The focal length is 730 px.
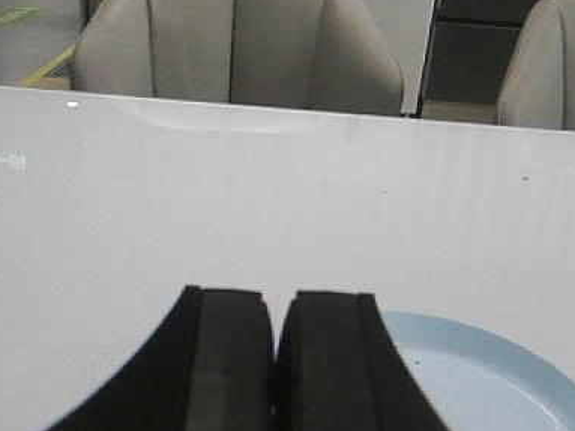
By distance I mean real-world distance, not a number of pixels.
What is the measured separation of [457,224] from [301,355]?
21.34 inches

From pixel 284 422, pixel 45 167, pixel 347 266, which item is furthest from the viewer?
pixel 45 167

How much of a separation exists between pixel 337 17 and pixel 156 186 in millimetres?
565

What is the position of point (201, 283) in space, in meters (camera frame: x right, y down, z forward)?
(-0.058, 0.046, 0.500)

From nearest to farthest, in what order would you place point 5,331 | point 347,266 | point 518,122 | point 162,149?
point 5,331, point 347,266, point 162,149, point 518,122

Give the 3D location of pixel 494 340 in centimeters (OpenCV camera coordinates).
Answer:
(12.4, 7.4, 44.8)

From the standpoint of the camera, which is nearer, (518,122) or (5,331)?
(5,331)

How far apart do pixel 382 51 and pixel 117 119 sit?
0.453 metres

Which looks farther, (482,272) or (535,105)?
(535,105)

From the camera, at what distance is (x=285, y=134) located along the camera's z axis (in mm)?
798

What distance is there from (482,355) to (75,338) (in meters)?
0.240

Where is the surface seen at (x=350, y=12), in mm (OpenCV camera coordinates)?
(95, -306, 1100)

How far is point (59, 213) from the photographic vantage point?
577mm

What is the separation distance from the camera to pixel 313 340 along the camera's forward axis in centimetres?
10.2

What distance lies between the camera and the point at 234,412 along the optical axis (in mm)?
86

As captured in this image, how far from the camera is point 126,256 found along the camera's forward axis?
1.722 ft

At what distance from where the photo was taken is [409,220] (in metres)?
0.619

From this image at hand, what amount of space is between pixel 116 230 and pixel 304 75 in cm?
62.6

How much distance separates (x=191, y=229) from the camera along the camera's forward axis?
572 millimetres

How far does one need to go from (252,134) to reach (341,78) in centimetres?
34.7

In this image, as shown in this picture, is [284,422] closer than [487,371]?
Yes

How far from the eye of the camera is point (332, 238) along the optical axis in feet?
1.900

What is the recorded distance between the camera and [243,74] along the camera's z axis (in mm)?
1143
